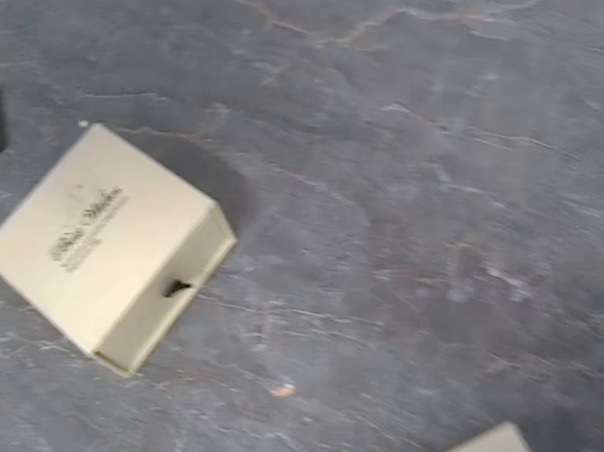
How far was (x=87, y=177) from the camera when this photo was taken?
26.8 centimetres

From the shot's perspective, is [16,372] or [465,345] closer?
[465,345]

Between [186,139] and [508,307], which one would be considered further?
[186,139]

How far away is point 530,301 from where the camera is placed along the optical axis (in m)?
0.244

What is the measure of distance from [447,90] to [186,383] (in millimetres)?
189

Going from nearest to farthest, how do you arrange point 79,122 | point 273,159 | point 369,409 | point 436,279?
1. point 369,409
2. point 436,279
3. point 273,159
4. point 79,122

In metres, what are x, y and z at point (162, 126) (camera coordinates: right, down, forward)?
(-0.078, -0.050, 0.322)

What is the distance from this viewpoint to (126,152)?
27.1 cm

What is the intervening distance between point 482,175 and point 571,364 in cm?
9.1

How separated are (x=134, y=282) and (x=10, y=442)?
0.307 feet

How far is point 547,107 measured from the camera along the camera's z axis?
28.7 centimetres

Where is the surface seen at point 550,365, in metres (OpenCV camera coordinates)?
(0.101, 0.054, 0.231)

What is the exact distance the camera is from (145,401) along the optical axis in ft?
0.824

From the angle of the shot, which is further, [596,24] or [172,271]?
[596,24]

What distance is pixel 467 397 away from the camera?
0.754 feet

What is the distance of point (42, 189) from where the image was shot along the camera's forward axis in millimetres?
269

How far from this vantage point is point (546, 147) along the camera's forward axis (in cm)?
27.7

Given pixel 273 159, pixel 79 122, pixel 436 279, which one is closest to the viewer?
pixel 436 279

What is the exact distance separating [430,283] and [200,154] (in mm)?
138

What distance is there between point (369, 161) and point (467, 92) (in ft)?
0.204

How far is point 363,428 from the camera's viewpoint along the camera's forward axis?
23.1cm

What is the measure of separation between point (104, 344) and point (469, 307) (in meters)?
0.155

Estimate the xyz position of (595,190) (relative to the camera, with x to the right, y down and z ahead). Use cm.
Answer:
(13.3, -1.4, 26.3)
